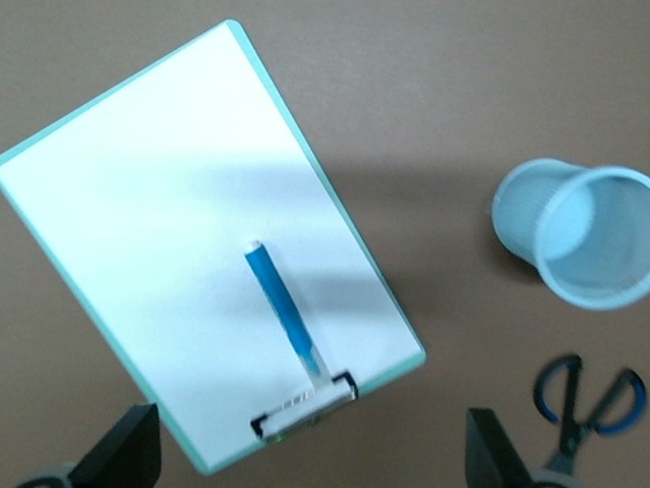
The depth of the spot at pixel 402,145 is 40cm.
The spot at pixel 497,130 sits 39cm from the camera.
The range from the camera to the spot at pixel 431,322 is 43cm.
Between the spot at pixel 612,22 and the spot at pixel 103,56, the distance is 38cm.
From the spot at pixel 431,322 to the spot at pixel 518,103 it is 19cm.
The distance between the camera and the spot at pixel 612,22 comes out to 38cm.
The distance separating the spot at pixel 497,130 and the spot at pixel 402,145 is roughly 8cm.
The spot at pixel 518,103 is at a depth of 39cm.
